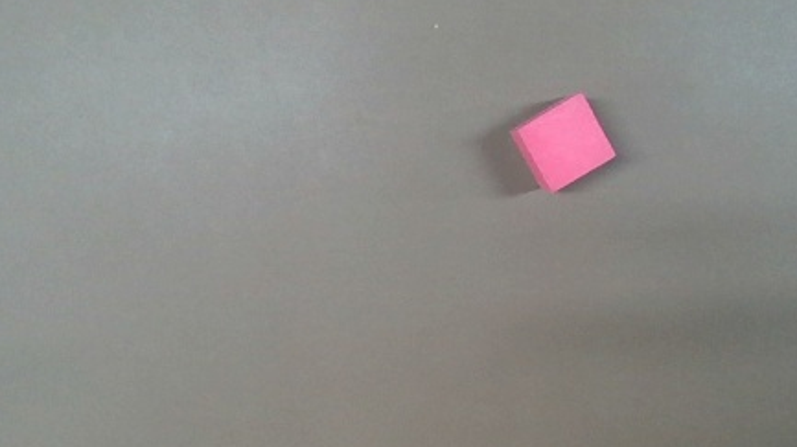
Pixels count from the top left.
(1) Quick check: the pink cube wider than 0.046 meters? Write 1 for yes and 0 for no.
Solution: 1
